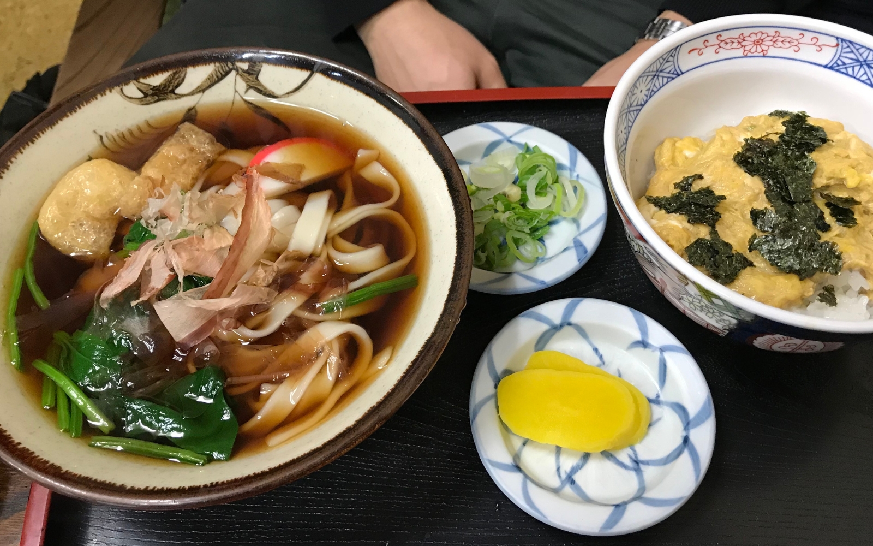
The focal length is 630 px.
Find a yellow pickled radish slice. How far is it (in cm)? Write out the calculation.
Pixel: (567, 408)
Opposite edges: (497, 397), (635, 419)
Apparent span = √((635 - 497)² + (419 - 397)²) = 140 px
Real span ≈ 5.7 cm
Depth = focal length × real span / apparent span = 630 × 5.7 / 140 = 25.6 cm
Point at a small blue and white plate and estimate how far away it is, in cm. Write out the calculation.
Pixel: (602, 473)
Opposite edges: (513, 319), (674, 511)
Apparent span = √((674 - 513)² + (511 - 319)²) = 251 px
Real span ≈ 10.5 cm
Depth = focal length × real span / apparent span = 630 × 10.5 / 251 = 26.4 cm
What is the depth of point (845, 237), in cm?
25.0
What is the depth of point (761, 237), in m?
0.251
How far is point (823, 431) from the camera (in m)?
0.271
